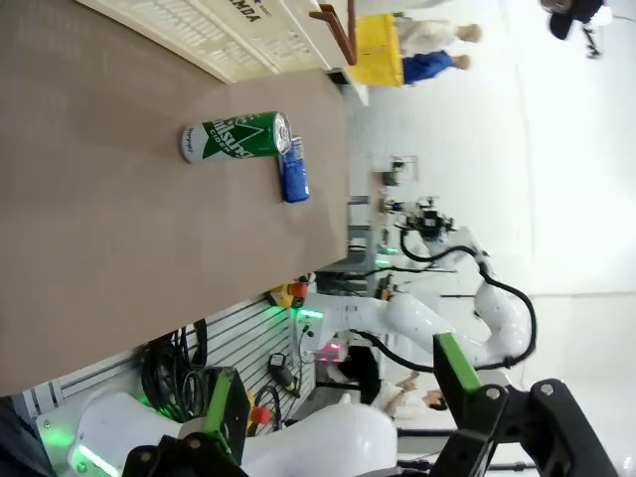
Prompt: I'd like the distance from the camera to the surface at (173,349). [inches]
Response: 21.3

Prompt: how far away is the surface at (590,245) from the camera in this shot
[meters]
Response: 3.583

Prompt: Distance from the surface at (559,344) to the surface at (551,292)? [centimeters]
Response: 68.2

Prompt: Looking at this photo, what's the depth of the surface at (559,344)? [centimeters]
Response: 369.9

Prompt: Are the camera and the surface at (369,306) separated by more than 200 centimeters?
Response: No.

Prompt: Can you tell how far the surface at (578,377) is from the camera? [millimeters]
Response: 3535

